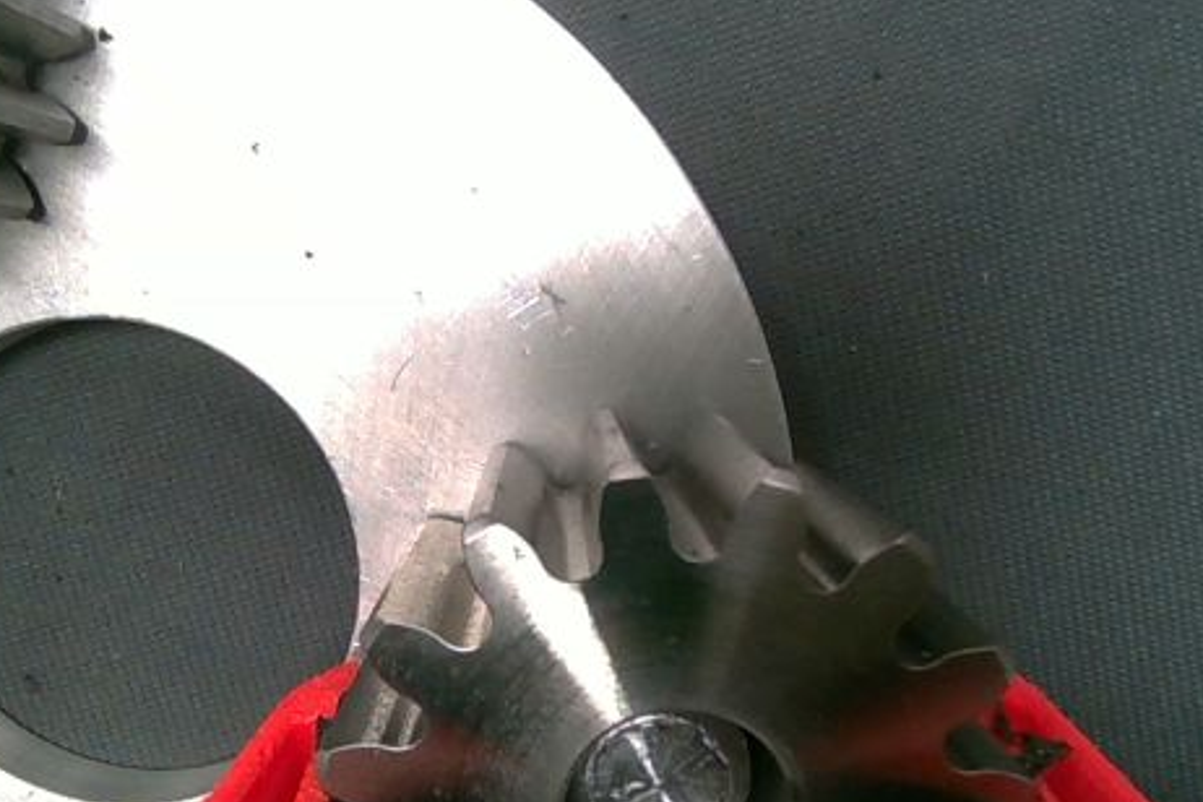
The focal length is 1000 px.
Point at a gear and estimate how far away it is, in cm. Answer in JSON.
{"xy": [584, 647], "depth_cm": 6.7}
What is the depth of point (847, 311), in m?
0.102
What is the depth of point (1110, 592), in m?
0.108
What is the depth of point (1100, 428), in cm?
10.5
